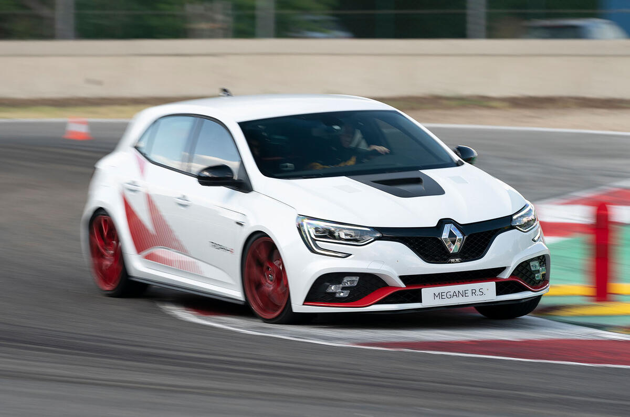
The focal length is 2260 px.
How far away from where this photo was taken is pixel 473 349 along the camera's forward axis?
44.4 ft

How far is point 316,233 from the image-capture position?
14.4 metres

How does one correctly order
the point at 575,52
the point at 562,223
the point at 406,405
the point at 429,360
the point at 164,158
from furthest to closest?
the point at 575,52 → the point at 562,223 → the point at 164,158 → the point at 429,360 → the point at 406,405

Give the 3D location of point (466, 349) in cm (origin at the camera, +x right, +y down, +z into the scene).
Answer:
(91, 84, 1353)

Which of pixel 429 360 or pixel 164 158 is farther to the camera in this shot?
pixel 164 158

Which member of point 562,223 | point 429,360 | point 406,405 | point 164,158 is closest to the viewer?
point 406,405

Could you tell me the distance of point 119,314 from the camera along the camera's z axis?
655 inches

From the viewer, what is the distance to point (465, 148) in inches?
690

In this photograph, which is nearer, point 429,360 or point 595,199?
point 429,360

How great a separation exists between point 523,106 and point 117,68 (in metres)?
12.1

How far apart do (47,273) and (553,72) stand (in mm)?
35810

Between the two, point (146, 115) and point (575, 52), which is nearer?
point (146, 115)

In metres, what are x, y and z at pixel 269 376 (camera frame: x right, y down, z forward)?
(-0.24, 0.90, 12.10)

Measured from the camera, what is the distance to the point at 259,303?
15352 millimetres

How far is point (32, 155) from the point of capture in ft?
127

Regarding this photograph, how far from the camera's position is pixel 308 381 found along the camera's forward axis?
39.0 feet

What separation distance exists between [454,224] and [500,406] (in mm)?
3769

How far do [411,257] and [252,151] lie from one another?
7.43ft

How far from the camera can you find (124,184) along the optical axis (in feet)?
59.8

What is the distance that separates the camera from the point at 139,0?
204 ft

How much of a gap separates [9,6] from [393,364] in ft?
173

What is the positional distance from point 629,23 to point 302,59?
8857 mm

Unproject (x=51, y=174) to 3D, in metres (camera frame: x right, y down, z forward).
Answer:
(-4.02, -0.52, 34.41)
